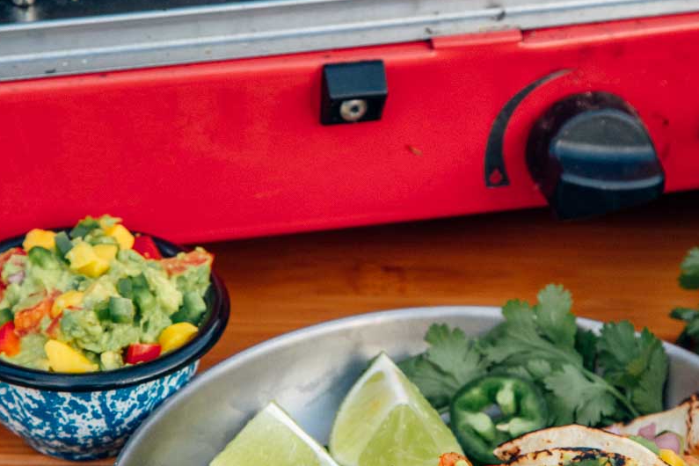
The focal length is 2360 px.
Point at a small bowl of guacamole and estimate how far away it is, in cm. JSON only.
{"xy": [79, 330], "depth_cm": 71.4}
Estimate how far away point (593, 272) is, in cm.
85.8
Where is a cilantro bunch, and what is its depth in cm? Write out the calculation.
Position in the image: (549, 361)
Edges: (410, 358), (666, 374)
Apparent size = sqrt((666 - 410)^2 + (374 - 358)^2) = 256 px
Real size ≈ 8.3 cm
Depth = focal length * real size / apparent size = 2360 * 8.3 / 256 = 76.5 cm
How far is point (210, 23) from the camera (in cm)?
74.1
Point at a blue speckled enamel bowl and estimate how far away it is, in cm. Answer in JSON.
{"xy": [72, 395], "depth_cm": 71.7}
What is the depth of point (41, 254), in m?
0.728
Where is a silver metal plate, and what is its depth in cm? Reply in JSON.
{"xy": [315, 407], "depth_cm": 77.1}
